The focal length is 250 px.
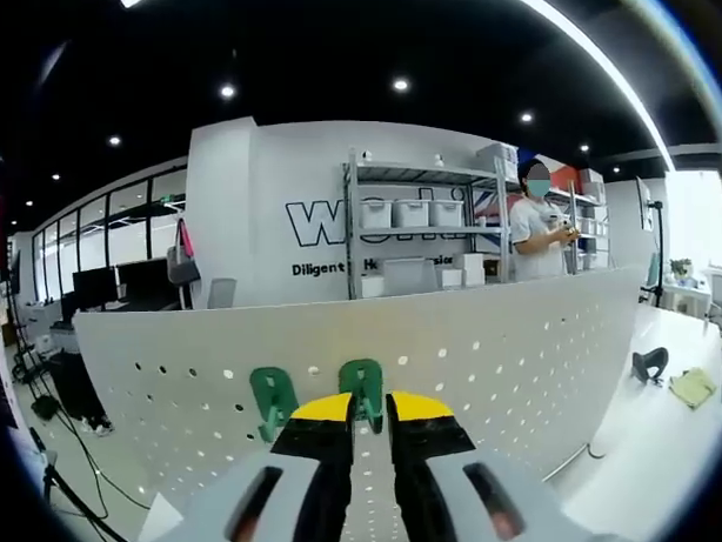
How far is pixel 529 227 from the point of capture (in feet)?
4.235

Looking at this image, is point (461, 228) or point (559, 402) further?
point (461, 228)

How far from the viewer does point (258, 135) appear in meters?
2.269

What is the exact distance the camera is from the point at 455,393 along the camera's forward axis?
14.8 cm

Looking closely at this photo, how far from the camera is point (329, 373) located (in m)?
0.131

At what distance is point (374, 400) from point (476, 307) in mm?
85

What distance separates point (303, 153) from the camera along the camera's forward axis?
237.8 centimetres

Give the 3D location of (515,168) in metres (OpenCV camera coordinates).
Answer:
(1.741, -1.174, 2.250)

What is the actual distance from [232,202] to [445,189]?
2.300m

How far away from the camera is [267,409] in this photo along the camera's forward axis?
0.126 meters

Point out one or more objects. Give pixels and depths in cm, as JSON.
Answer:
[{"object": "green hook", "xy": [362, 383], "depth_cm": 13.3}]

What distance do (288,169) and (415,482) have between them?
269.1 centimetres

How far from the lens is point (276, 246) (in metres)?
2.438

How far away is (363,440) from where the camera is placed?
0.461 feet

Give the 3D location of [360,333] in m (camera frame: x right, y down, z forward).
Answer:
(0.000, 0.034, 0.131)

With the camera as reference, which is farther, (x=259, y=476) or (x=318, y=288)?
(x=318, y=288)

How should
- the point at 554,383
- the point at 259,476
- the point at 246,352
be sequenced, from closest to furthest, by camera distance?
the point at 259,476 < the point at 246,352 < the point at 554,383

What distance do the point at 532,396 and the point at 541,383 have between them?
1.5cm
